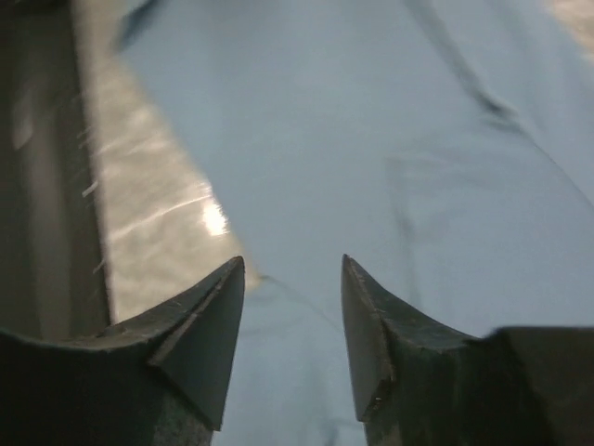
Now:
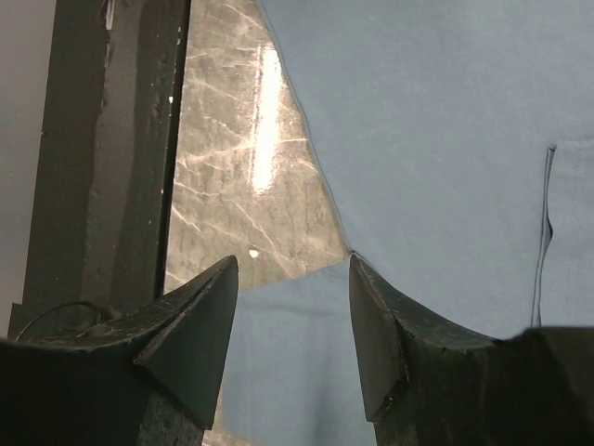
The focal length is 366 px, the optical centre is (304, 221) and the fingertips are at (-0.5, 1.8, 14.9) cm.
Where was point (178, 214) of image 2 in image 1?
[119, 280]
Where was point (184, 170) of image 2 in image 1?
[117, 241]
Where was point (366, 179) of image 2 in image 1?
[264, 216]
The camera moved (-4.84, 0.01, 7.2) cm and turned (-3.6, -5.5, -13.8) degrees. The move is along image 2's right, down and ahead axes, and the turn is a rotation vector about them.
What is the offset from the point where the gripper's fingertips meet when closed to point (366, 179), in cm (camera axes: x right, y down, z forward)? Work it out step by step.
In image 1: (264, 216)
Lens distortion: small
Corrected for the turn = (264, 216) rotated by (3.6, 5.5, 13.8) degrees = (304, 188)
Parallax in x = 304 - 366 = -62 px
Pixels from centre = 304 - 304 = 0 px
Depth = (focal length * move right - pixels from centre * move ahead) / parallax = (366 * (-4.84) - 0 * 7.2) / (-62) = (-1771.44 - 0) / (-62) = -1771.44 / (-62) = 28.6 cm
Right of the camera = (x - centre x) * depth / focal length = (366 - 304) * 28.6 / 366 = 4.8 cm
Down from the camera = (y - centre y) * depth / focal length = (179 - 221) * 28.6 / 366 = -3.3 cm
Offset = (right, down, depth) - fingertips = (4.8, -3.3, 28.6) - (-0.5, 1.8, 14.9) = (5.3, -5.1, 13.7) cm
Between the fingers? no
